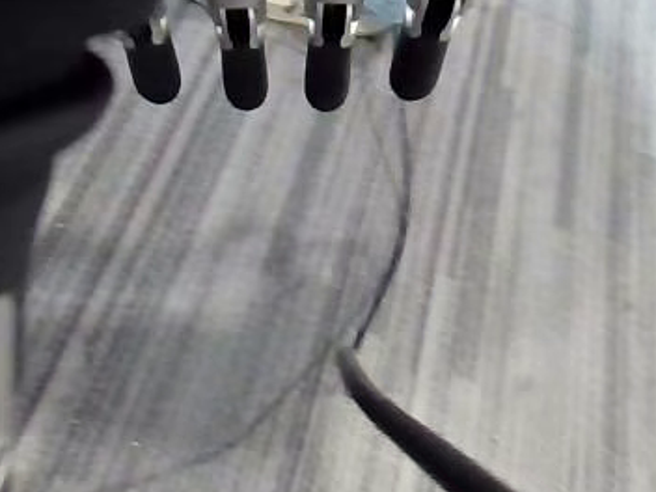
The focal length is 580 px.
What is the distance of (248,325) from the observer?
58.2cm

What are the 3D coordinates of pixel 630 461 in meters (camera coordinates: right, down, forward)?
(0.319, 0.226, 0.638)

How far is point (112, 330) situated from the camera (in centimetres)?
54.3

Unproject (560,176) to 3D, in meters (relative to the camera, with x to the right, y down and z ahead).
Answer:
(0.314, -0.096, 0.795)

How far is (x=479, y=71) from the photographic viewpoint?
0.840 m

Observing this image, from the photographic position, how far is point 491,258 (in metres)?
0.700

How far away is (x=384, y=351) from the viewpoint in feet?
2.004

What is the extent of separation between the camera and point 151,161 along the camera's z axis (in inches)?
24.67

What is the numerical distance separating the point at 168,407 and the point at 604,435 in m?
0.455

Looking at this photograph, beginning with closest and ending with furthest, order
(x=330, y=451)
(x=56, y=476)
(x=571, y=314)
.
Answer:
(x=56, y=476) → (x=330, y=451) → (x=571, y=314)

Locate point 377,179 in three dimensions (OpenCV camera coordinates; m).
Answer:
(0.060, -0.081, 0.702)

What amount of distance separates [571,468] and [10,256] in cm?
65.3

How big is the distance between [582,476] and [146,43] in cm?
62.6

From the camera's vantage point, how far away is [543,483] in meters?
0.598

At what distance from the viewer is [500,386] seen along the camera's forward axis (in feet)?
2.070

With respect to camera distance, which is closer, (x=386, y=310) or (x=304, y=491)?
(x=304, y=491)

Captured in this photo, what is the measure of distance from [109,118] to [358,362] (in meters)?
0.377

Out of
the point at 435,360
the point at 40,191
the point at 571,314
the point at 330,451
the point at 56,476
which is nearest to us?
the point at 40,191

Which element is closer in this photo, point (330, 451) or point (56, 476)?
point (56, 476)

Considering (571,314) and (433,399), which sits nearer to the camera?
(433,399)

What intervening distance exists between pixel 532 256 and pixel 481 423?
0.223 metres

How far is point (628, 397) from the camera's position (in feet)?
2.204
